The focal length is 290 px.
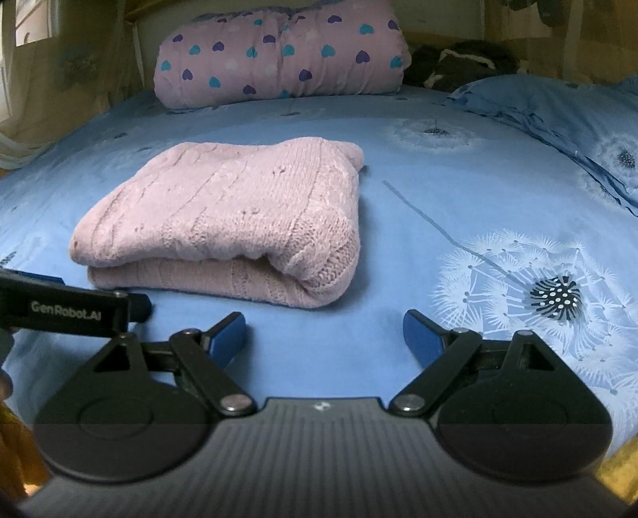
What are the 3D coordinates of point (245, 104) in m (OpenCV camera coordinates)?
(-0.245, -0.443, 0.842)

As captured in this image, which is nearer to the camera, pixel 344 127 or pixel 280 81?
pixel 344 127

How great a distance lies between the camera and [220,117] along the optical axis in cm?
72.5

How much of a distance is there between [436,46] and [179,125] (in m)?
1.17

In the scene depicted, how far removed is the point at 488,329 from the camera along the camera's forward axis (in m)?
0.14

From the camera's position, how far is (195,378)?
0.06 metres

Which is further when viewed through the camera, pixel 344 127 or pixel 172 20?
pixel 172 20

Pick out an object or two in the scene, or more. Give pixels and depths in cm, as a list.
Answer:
- blue pillow (558, 116): 41.6 cm

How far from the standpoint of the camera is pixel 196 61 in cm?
77.7

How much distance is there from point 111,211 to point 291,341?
0.541 feet

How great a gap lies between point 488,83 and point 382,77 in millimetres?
323

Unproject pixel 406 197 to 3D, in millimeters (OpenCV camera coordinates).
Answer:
(80, -46, 275)

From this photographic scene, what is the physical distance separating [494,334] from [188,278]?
7.10 inches

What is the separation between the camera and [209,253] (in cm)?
15.1

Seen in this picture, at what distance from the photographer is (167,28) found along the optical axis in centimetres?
115.4

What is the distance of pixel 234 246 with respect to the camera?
0.474 ft

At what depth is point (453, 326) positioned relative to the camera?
14.4cm

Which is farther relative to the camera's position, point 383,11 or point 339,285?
point 383,11
